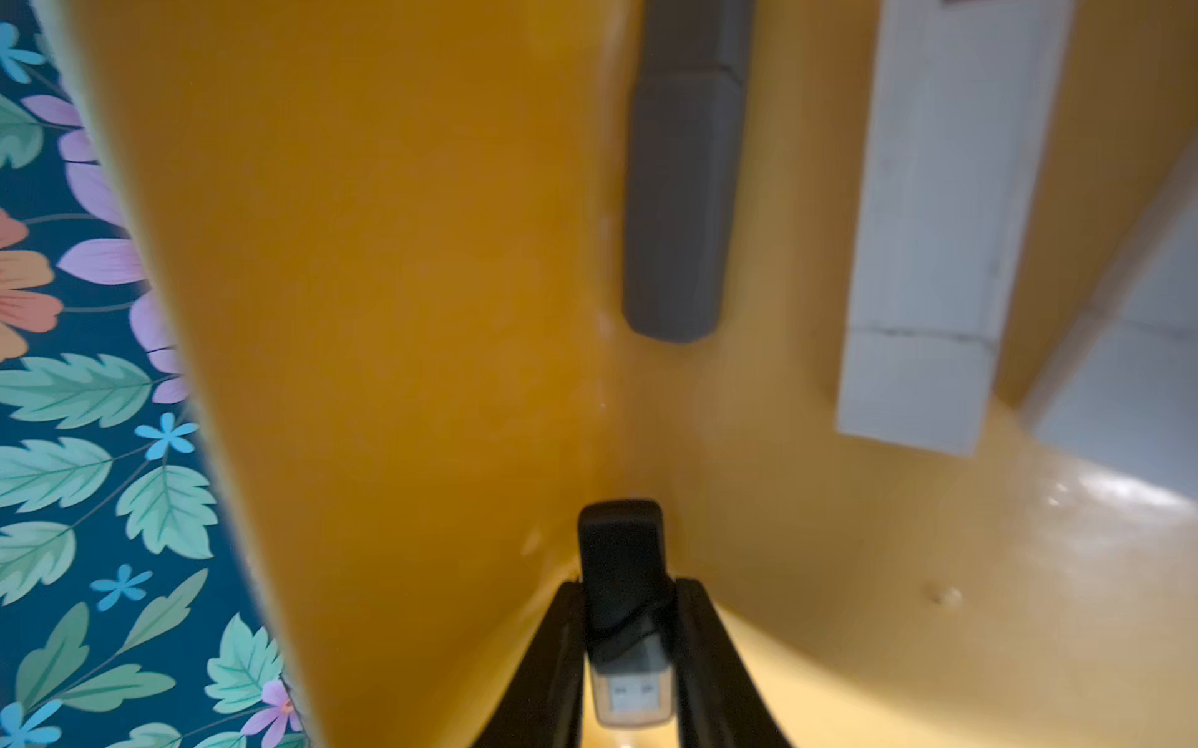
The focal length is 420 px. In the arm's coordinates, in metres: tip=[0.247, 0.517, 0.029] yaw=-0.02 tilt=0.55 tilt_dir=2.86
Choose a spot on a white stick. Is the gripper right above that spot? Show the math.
White stick: pixel (933, 259)
Going straight down, the gripper lands at: (626, 584)
Offset right in the picture ~ 0.045 m
Offset up in the picture ~ 0.074 m
Picture right, in the arm's axes = (cos(yaw), sin(yaw)) = (cos(-0.02), sin(-0.02)) = (1.000, -0.020)
Picture up, in the arm's axes = (-sin(yaw), cos(yaw)) = (0.020, 1.000)
Move = offset right * picture right + offset up * picture up = 0.045 * (1.000, -0.020) + 0.074 * (0.020, 1.000) = (0.046, 0.073) m
Goal = tip + move = (0.247, 0.517) + (0.046, 0.073) = (0.293, 0.590) m
Distance to move = sqrt(0.046**2 + 0.073**2) = 0.086 m
Lined up (within 0.02 m)? 0.086 >= 0.02, so no
